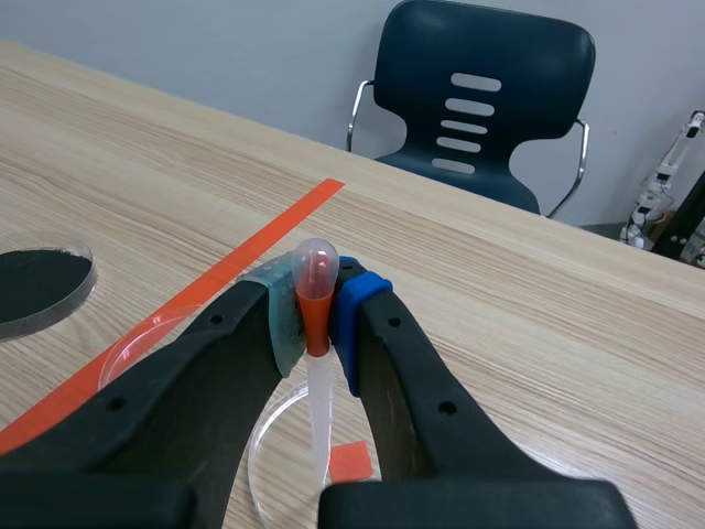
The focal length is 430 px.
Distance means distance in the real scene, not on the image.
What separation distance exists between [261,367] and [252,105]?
3.533 ft

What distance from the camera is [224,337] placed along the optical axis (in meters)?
0.074

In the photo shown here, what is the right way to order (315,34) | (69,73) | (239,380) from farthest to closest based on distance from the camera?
(315,34), (69,73), (239,380)

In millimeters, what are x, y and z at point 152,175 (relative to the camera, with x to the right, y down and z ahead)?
(-188, -79, 390)

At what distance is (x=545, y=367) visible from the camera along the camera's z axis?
271mm

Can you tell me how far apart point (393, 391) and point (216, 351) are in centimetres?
3.0

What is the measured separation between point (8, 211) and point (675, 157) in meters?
1.643

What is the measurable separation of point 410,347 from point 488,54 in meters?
0.971

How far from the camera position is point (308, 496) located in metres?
0.196

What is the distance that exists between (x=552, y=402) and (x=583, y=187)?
4.581 feet

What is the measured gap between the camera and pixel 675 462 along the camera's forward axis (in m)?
0.230

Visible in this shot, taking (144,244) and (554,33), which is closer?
(144,244)

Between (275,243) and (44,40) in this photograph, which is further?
(44,40)

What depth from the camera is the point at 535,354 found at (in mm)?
278

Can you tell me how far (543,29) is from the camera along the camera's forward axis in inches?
33.84

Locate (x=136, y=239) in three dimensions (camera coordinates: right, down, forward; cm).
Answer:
(-16.7, -1.7, 32.1)

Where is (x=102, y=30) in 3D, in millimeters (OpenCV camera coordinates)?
(-547, -494, 906)

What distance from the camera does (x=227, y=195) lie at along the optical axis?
0.380 meters

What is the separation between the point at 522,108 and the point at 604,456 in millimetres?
856

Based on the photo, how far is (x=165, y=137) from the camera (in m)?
0.451

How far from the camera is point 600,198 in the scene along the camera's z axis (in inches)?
60.01

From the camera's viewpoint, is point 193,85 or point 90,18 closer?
point 90,18

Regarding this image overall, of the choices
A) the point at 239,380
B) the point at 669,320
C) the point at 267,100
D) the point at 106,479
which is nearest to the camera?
the point at 106,479
